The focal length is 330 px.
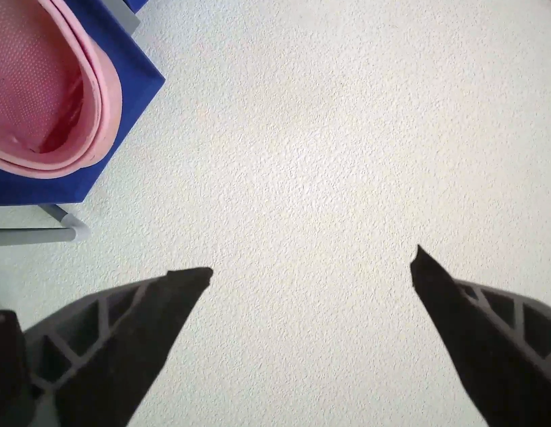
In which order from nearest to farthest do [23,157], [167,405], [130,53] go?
[23,157]
[130,53]
[167,405]

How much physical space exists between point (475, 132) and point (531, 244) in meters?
0.168

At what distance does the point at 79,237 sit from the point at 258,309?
19.9 centimetres

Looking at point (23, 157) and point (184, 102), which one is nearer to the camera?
point (23, 157)

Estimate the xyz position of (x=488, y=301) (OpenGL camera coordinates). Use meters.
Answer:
(0.055, -0.024, -0.079)

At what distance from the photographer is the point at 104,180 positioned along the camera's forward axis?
0.382 meters

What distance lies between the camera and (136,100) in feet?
1.186

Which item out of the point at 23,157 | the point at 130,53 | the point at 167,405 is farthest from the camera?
the point at 167,405

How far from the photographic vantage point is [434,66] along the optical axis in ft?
1.290

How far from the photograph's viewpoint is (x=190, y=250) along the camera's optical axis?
38.1 cm

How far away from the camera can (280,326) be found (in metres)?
0.378

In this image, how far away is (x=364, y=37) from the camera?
39.4 cm

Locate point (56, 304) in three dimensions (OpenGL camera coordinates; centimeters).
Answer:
(-25.7, -10.8, -37.6)

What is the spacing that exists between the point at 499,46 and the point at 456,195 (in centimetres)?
23.3

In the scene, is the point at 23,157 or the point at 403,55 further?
the point at 403,55

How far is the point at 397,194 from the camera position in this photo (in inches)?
15.16

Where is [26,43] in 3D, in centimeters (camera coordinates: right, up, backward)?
(-15.9, 10.4, -18.4)

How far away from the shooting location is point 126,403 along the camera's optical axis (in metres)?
0.079

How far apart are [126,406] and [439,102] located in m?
0.441

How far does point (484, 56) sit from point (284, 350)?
465 millimetres

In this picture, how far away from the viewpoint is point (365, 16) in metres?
0.396

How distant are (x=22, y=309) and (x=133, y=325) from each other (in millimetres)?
409
